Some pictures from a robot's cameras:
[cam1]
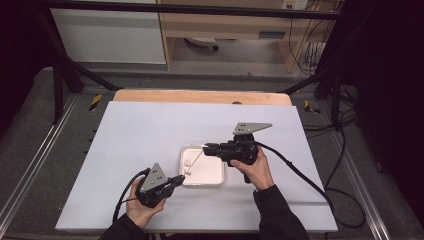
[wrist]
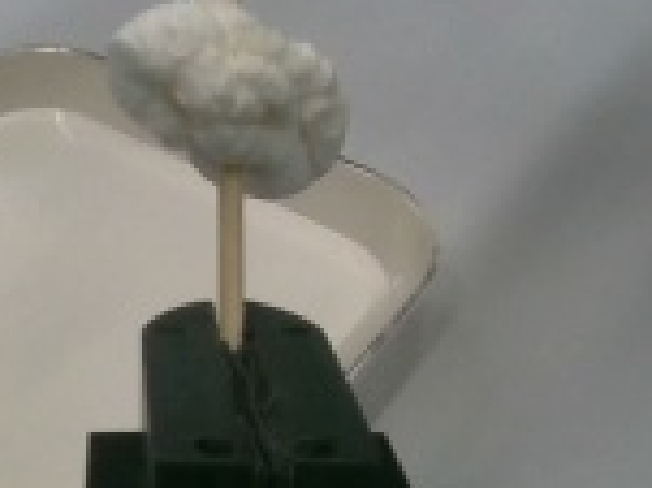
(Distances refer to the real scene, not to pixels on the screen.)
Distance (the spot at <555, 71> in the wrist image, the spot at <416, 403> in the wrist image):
154 mm
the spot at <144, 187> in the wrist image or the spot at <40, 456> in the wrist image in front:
The spot at <40, 456> in the wrist image
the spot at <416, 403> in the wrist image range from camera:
216 mm
